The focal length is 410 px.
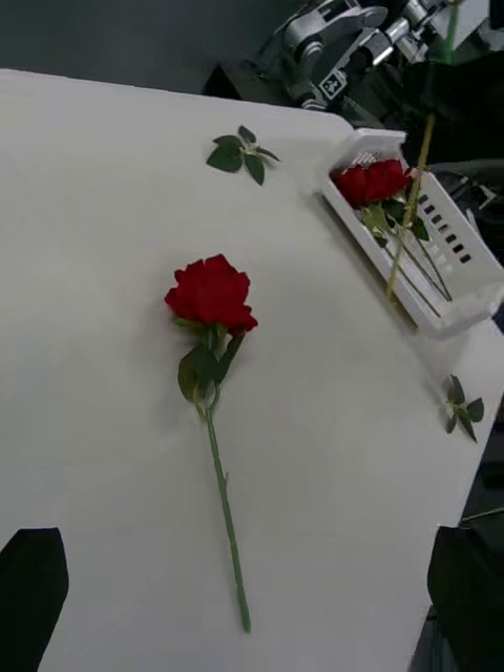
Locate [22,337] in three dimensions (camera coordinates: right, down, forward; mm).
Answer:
(-176, 1, 317)

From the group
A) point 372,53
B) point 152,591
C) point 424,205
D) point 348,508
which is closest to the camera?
point 152,591

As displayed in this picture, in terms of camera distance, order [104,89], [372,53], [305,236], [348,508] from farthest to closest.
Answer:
[372,53] → [305,236] → [104,89] → [348,508]

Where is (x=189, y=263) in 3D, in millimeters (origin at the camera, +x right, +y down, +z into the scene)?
(-68, -82, 463)

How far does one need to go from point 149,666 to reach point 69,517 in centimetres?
11.0

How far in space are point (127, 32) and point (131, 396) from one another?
249.0 centimetres

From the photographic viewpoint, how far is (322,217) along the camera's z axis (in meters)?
0.707

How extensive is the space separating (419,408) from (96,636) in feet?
1.632

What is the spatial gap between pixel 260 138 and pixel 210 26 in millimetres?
2709

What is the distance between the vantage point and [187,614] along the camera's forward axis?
0.294m

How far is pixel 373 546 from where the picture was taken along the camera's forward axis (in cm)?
42.8

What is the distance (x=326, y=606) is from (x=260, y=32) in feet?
12.919

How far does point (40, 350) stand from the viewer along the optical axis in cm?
32.0

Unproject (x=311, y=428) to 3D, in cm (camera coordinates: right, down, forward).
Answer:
(6.8, 10.2, 45.4)

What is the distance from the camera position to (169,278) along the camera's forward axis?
43.5 centimetres

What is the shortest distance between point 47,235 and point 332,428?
1.169 feet

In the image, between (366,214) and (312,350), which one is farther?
(366,214)

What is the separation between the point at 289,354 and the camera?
0.491 meters

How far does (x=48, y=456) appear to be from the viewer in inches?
11.39

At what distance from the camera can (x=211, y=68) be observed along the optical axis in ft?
8.154

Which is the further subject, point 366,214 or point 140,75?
point 140,75

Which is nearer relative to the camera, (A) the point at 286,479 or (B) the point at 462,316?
(A) the point at 286,479

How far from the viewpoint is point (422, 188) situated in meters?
0.844
